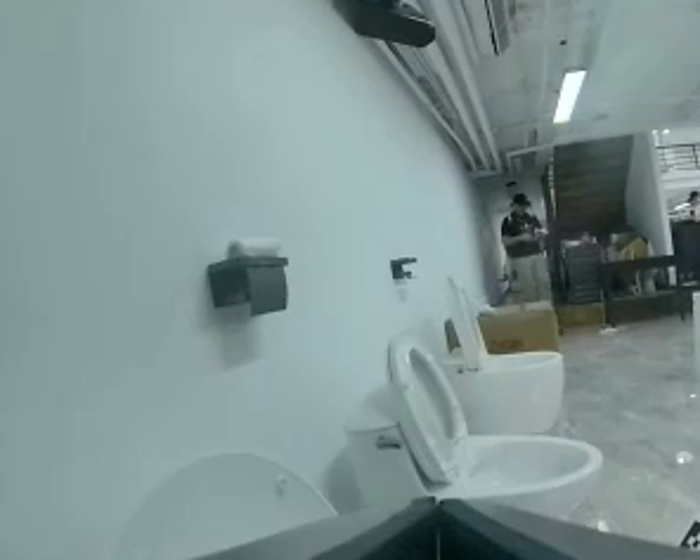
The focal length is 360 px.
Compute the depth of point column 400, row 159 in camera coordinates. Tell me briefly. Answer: 2317 mm from the camera.
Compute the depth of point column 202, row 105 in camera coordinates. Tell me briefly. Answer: 921 mm from the camera.
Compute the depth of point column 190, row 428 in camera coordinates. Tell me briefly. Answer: 718 mm from the camera.
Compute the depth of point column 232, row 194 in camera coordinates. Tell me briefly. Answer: 982 mm from the camera.
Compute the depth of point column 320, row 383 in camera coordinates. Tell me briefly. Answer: 1151 mm from the camera.
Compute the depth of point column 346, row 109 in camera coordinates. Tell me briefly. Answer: 1732 mm from the camera.
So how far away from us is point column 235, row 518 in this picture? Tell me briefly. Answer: I'd say 389 mm.
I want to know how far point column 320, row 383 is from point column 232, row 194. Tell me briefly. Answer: Best guess: 633 mm.
